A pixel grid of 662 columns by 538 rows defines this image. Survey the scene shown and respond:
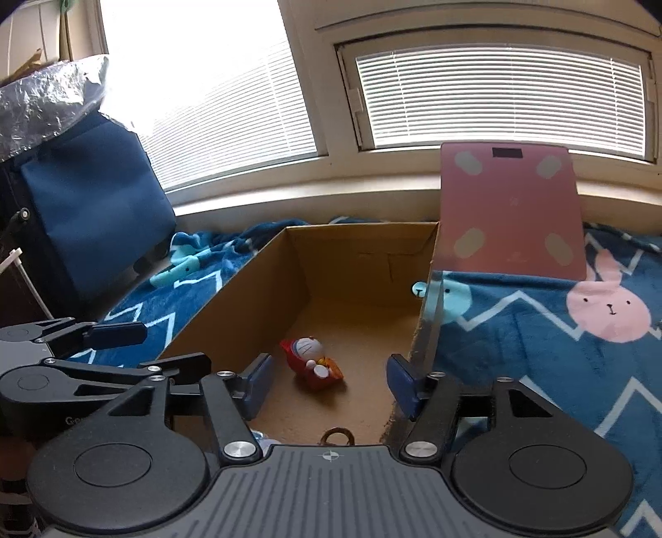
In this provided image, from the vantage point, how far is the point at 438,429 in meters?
0.064

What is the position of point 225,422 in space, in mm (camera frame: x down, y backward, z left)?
(33, -67, 25)

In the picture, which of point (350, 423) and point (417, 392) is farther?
point (350, 423)

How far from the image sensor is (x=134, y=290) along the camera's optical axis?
695 millimetres

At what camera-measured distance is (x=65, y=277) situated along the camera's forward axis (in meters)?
0.511

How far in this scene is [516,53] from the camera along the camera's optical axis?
0.376 metres

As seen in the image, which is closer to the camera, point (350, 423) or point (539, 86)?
point (350, 423)

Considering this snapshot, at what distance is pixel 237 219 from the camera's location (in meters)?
0.762

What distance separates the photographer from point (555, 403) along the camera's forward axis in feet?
0.790

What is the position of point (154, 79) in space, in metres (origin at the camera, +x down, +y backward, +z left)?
(-0.648, -0.692, 0.550)

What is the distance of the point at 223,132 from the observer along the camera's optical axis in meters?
0.752

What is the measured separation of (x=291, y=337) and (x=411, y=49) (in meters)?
0.578

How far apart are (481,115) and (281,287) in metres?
0.507

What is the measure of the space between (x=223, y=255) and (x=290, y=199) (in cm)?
20.7

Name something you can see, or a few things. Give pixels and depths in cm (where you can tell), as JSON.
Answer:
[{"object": "blue fabric case", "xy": [87, 203], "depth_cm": 54.8}, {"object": "small brown ring", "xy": [337, 437]}, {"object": "pink bathroom scale", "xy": [511, 211], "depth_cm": 43.8}, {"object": "open cardboard box", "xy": [232, 298], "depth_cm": 33.9}]

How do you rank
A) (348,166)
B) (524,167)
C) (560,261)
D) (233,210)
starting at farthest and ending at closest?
(233,210) > (348,166) > (524,167) > (560,261)

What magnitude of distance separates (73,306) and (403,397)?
0.771 metres

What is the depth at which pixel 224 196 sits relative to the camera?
836 mm
